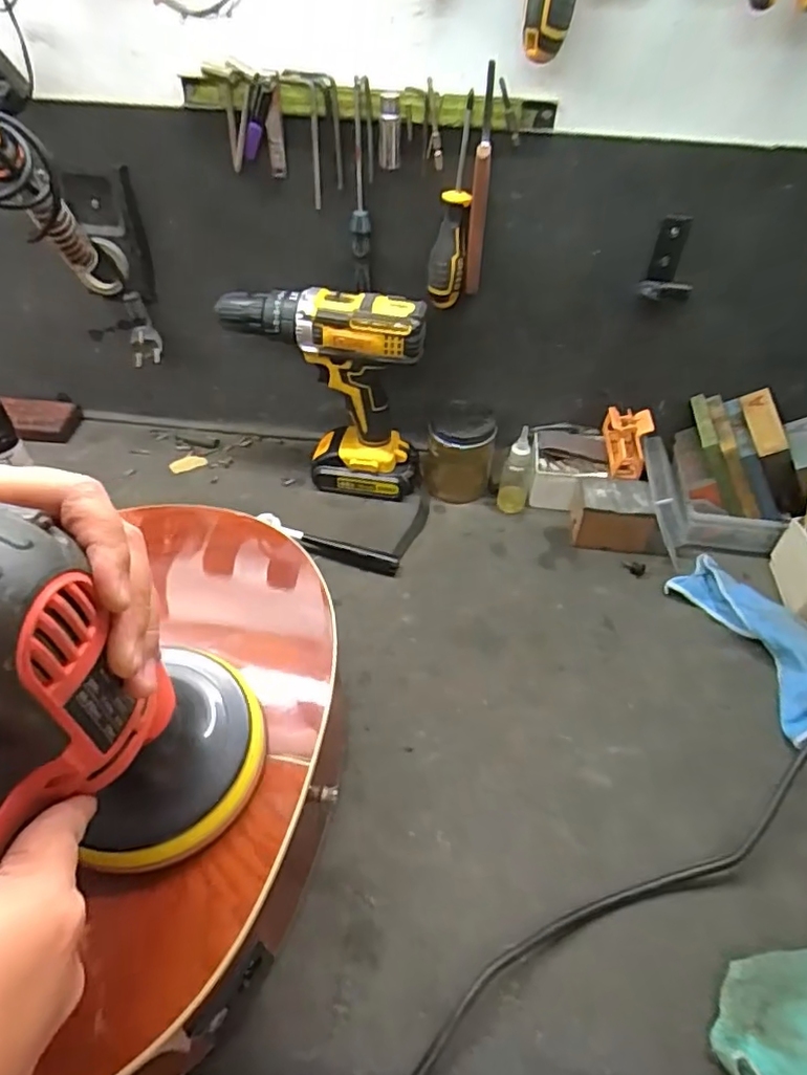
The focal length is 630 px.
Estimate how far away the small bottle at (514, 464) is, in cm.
65.3
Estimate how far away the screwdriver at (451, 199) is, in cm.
54.7
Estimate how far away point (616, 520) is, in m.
0.607
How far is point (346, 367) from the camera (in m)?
0.609
